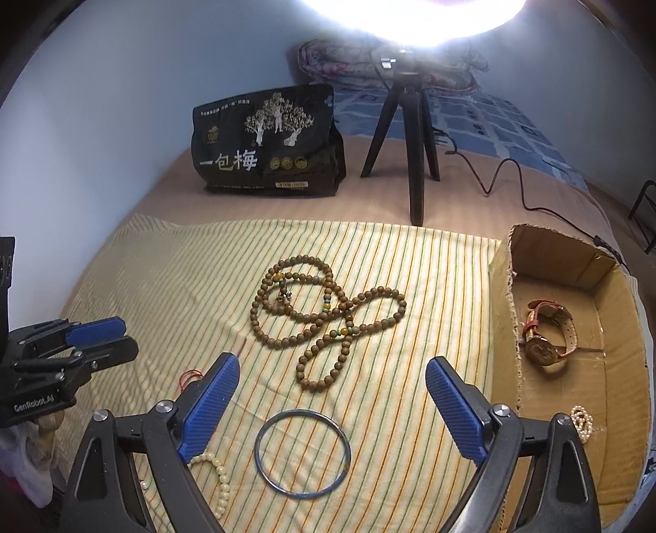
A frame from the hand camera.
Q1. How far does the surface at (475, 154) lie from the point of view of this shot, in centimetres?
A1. Maybe 37.4 cm.

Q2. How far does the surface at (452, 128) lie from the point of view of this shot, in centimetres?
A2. Maybe 49.4 cm.

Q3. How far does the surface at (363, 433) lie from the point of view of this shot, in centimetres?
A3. Maybe 15.7 cm.

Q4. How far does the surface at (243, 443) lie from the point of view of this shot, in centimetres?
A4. Maybe 16.0 cm.

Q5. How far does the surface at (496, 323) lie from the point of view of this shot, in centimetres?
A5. Maybe 16.8 cm.

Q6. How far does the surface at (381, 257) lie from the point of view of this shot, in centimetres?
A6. Maybe 24.7 cm.

